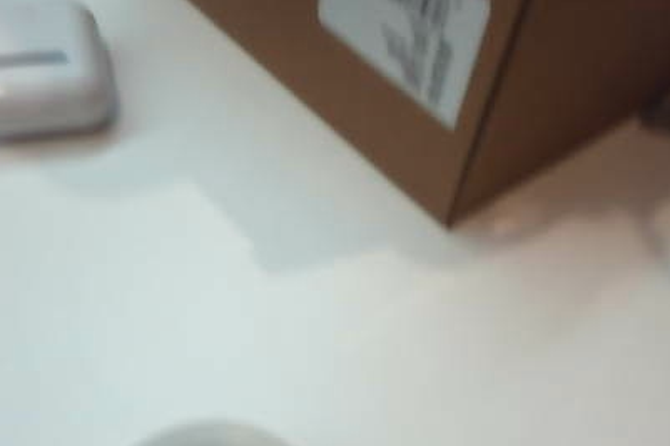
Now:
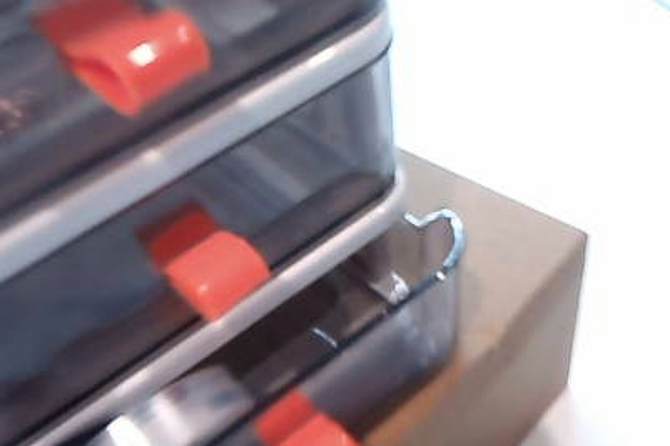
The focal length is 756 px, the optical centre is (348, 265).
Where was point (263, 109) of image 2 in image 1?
out of view
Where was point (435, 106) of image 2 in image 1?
out of view
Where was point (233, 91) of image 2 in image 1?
out of view
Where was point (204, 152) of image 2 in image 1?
out of view
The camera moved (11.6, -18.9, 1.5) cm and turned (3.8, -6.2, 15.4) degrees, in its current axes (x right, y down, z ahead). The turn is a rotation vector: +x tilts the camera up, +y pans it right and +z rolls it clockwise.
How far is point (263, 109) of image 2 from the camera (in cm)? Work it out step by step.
Match in image 1: out of view, so can't triangulate
Depth: about 14.4 cm
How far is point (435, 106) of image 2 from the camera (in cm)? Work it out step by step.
Match in image 1: out of view, so can't triangulate
Depth: about 45.1 cm
